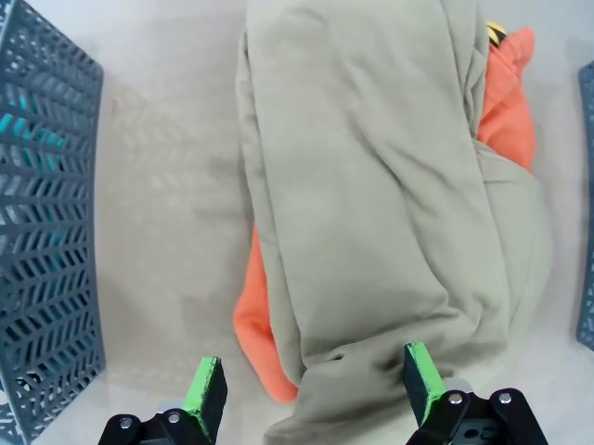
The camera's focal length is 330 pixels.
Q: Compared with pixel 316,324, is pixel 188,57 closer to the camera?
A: no
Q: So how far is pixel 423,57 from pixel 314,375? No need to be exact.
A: 17 centimeters
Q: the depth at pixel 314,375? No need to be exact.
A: 16 centimeters
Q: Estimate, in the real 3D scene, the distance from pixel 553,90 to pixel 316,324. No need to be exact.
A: 29 centimeters
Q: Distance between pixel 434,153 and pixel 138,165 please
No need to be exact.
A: 21 centimeters
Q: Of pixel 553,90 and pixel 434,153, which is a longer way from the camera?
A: pixel 553,90
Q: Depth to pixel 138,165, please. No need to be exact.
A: 23 centimeters
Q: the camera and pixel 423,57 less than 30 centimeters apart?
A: yes
